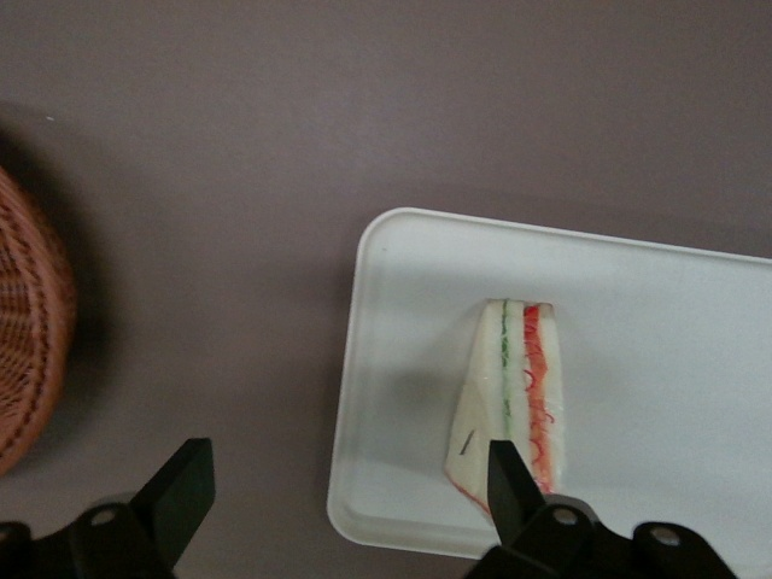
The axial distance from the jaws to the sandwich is 12.7 cm.
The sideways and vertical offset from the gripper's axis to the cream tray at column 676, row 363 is 22.4 cm to the right and 2.7 cm down.
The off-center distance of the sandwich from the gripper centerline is 9.1 cm to the right.
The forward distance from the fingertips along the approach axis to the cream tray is 17.5 cm.
